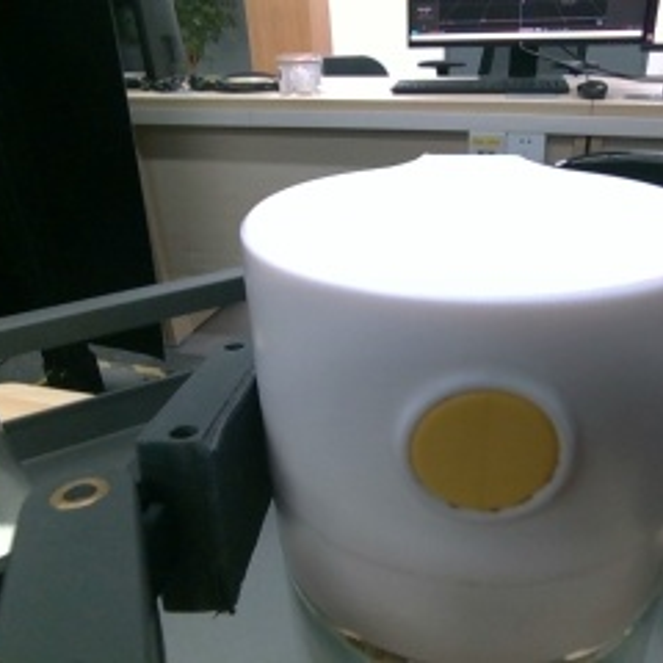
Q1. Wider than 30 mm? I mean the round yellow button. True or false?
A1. False

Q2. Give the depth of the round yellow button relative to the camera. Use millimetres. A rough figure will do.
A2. 63 mm

